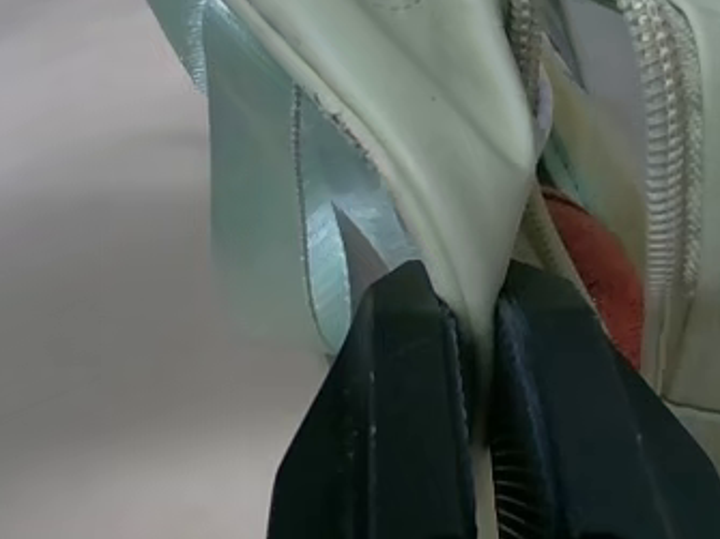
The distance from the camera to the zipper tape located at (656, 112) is 89 mm.
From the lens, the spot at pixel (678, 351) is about 97 mm away.
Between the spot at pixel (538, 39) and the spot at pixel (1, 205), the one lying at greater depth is the spot at pixel (1, 205).
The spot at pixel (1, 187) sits 289 mm from the camera.
